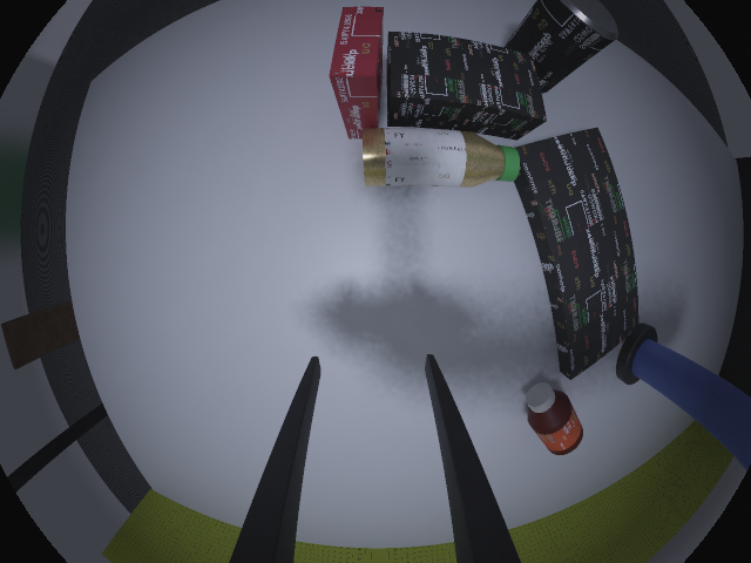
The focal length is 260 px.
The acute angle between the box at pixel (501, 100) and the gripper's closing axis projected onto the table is 1°.
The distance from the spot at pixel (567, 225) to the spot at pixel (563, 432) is 21 centimeters.
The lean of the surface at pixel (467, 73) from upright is 90°.
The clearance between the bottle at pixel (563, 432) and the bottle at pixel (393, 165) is 20 centimeters.
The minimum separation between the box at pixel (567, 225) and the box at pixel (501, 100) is 1 centimeter.
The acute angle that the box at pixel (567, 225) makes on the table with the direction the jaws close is 68°.
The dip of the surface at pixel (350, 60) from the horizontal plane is 0°.
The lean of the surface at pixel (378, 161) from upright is 65°.
